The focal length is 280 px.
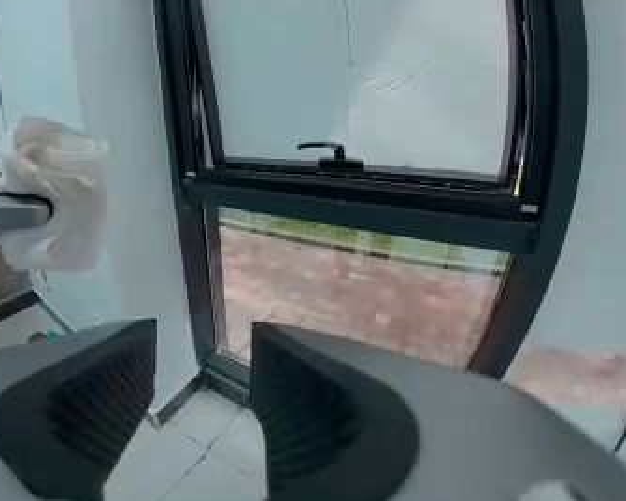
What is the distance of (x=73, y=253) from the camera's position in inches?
8.20

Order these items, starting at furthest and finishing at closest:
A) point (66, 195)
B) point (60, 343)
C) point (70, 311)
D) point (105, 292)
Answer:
point (70, 311) → point (105, 292) → point (66, 195) → point (60, 343)

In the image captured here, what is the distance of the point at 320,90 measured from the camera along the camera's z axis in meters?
0.611

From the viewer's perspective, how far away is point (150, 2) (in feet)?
1.493

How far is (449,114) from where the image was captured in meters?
0.568

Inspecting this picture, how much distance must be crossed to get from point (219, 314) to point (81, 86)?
3.003 feet

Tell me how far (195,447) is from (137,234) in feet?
2.583

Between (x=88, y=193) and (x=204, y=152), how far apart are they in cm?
58.3

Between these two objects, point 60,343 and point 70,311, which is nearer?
point 60,343

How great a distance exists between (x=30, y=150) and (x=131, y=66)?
0.519m

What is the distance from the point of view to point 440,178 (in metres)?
0.624

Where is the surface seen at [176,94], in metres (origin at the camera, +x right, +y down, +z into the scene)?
(-0.328, -0.397, 0.584)

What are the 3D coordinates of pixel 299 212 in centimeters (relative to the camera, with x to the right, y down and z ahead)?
(-2.7, -8.4, 63.3)

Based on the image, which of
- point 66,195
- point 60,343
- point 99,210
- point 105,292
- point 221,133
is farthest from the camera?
point 221,133

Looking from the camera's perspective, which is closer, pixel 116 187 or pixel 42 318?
pixel 116 187

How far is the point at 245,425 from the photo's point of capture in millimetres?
995

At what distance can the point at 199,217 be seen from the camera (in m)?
0.815

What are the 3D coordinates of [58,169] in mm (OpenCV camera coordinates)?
(-201, -60, 158)

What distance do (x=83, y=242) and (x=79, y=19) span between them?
0.529 meters

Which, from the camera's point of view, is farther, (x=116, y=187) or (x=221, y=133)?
(x=221, y=133)

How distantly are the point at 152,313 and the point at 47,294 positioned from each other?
0.942m

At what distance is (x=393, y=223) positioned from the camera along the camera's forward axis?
58.1 centimetres

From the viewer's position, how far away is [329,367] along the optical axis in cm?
7.7
